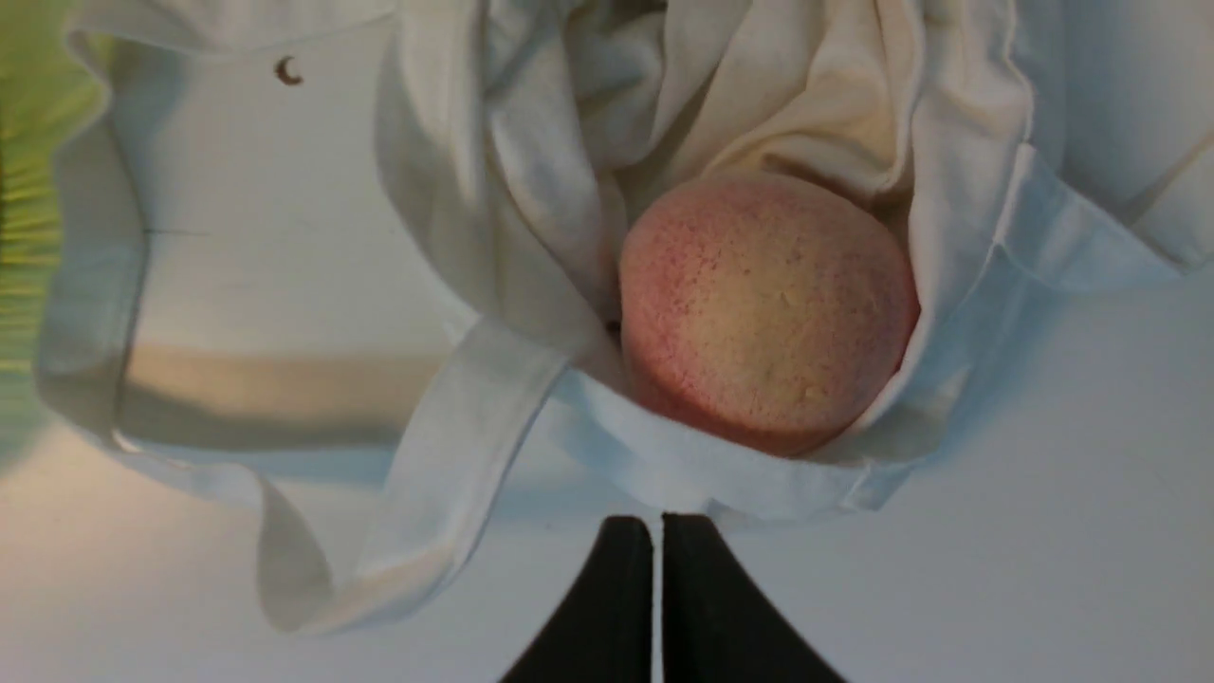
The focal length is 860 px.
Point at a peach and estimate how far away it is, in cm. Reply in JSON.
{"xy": [764, 312], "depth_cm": 20.6}
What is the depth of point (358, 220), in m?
0.280
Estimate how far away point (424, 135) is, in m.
0.237
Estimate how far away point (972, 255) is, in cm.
22.2
